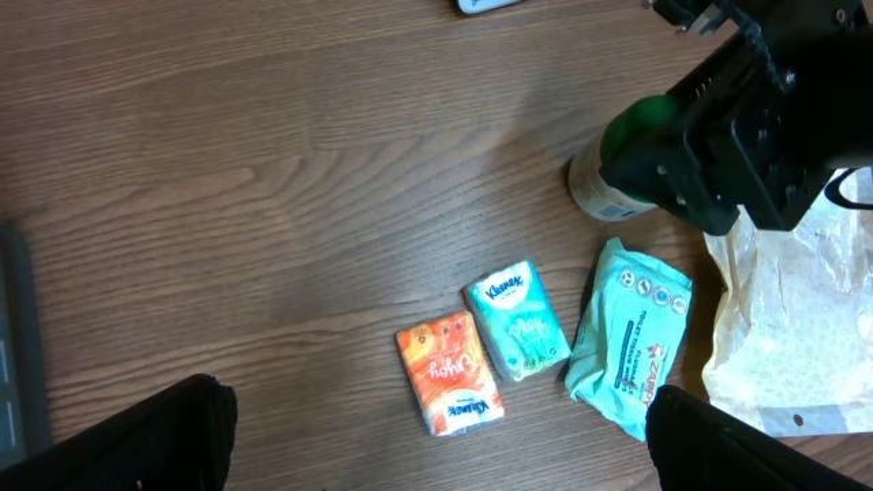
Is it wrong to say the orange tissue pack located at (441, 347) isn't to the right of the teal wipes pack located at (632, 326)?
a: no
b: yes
a
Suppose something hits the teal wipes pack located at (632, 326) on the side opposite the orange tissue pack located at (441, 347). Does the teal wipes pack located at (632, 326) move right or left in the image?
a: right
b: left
b
